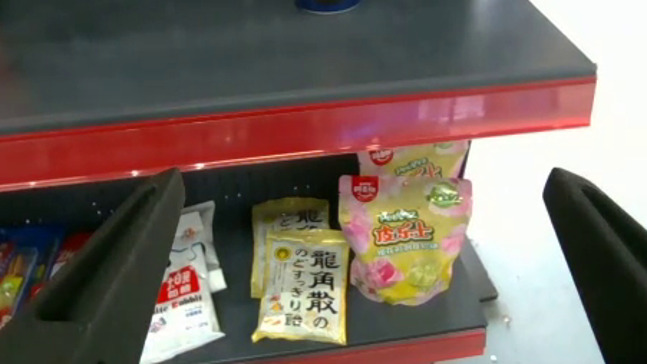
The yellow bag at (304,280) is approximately 4.8 in in width.
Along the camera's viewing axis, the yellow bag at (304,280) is 28.0 in out.
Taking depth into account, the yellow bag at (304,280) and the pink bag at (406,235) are 6.9 in apart.
